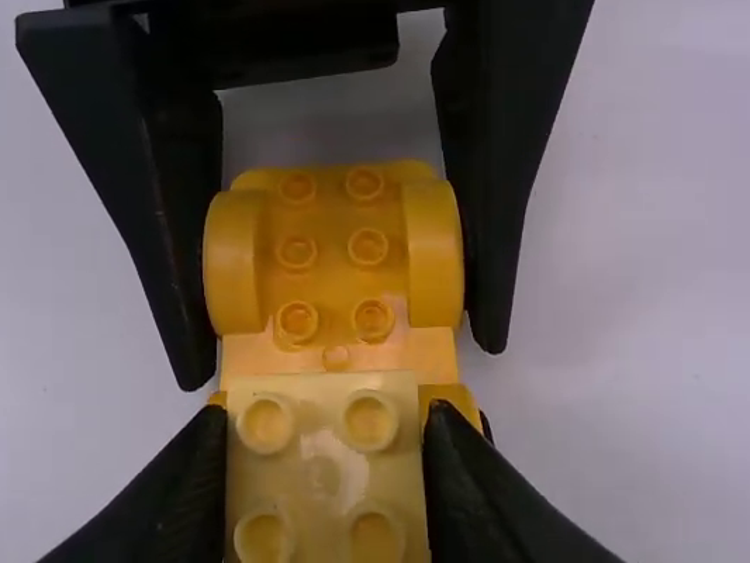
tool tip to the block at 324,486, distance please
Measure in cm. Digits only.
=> 1.0
